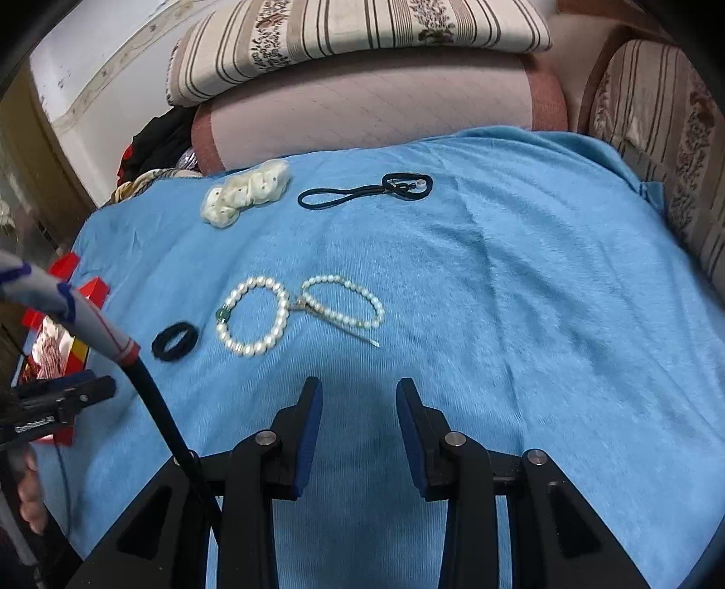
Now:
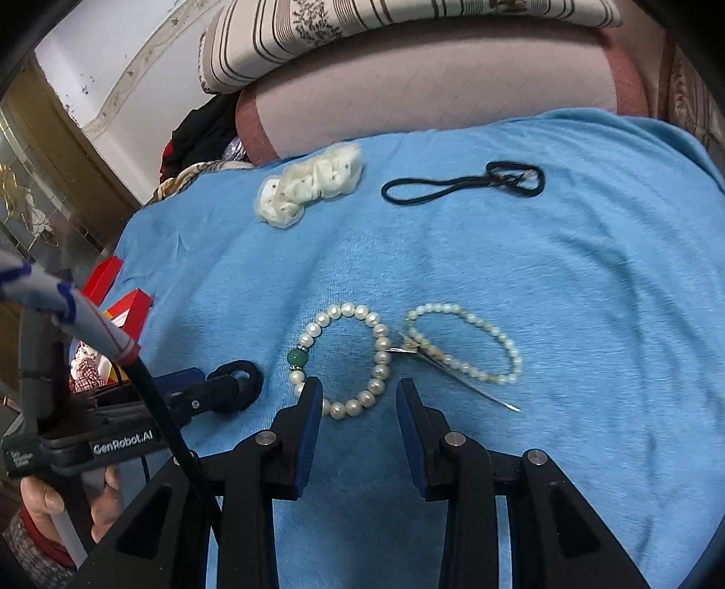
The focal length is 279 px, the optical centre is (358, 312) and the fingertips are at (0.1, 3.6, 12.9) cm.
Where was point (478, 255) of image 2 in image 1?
[361, 241]
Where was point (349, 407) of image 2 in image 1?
[256, 348]
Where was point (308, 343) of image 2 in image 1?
[231, 304]
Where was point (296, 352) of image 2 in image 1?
[222, 311]
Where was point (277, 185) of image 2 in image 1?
[219, 193]
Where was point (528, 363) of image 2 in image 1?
[391, 313]
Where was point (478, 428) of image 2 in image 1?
[350, 359]
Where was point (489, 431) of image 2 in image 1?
[357, 360]
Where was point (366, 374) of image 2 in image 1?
[270, 324]
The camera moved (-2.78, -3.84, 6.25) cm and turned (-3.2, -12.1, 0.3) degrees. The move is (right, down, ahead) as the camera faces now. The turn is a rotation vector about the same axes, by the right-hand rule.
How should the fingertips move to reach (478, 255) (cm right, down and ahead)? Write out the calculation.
Same point in image 1: (361, 241)
Lens distortion: too large to triangulate
Depth by eye ~ 17.5 cm
Right of the camera ~ 8.2 cm
Down from the camera ~ -3.9 cm
Offset = (right, down, depth) - fingertips = (8.2, -3.9, 17.5) - (0.1, 3.6, 12.9) = (8.1, -7.5, 4.6) cm
If I closed now, would that point be between the fingertips? no
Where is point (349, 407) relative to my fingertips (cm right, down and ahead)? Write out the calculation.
Same point in image 1: (256, 348)
Lens distortion: small
With the camera's turn undone = (256, 348) rotated by (3.2, 12.1, -0.3) degrees = (319, 331)
Shift in y = 331 - 407 = -76 px
Pixels from centre = 331 - 312 = 19 px
Depth = (focal length * move down - pixels from centre * move ahead) / shift = (279 * (-3.84) - 19 * 6.25) / (-76) = (-1071.36 - 118.75) / (-76) = -1190.11 / (-76) = 15.7 cm
Right of the camera ~ -0.5 cm
Down from the camera ~ 5.6 cm
Offset = (right, down, depth) - fingertips = (-0.5, 5.6, 15.7) - (0.1, 3.6, 12.9) = (-0.6, 2.0, 2.8) cm
If I closed now, would that point be between the fingertips? no
